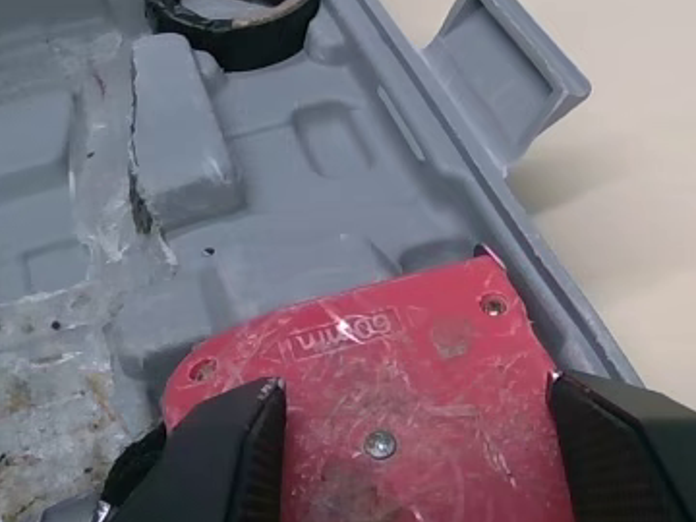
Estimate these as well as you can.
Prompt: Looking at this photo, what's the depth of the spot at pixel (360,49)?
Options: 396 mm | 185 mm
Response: 185 mm

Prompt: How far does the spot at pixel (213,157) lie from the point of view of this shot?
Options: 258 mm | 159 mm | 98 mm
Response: 159 mm

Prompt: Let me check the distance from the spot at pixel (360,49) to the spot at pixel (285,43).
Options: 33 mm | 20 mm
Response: 20 mm

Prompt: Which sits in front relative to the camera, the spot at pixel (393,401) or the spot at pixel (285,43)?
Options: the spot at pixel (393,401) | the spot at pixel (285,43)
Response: the spot at pixel (393,401)

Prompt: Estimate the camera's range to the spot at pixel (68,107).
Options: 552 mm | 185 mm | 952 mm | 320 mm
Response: 185 mm

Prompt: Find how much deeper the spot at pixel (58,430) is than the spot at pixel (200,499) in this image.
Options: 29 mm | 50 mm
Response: 50 mm

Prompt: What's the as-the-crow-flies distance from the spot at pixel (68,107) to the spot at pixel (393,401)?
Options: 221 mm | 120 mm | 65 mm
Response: 120 mm

